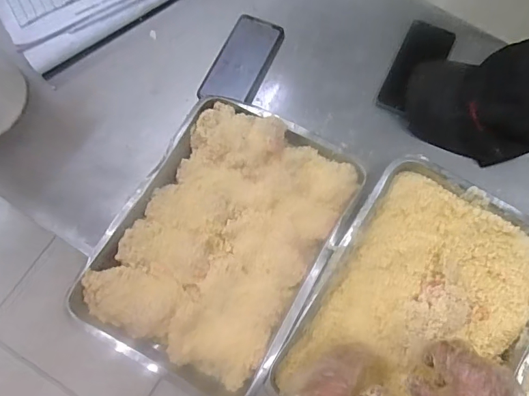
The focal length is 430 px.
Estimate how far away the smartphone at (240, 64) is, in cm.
68.1
